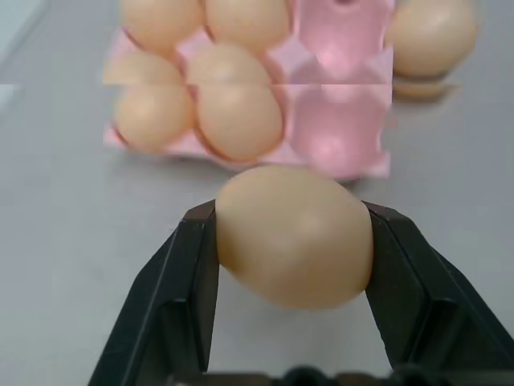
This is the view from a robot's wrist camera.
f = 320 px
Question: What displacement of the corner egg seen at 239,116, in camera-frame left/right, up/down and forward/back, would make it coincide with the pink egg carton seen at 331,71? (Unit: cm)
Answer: right by 4.8 centimeters, up by 3.4 centimeters, forward by 3.7 centimeters

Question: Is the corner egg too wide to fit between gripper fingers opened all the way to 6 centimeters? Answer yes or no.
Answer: no

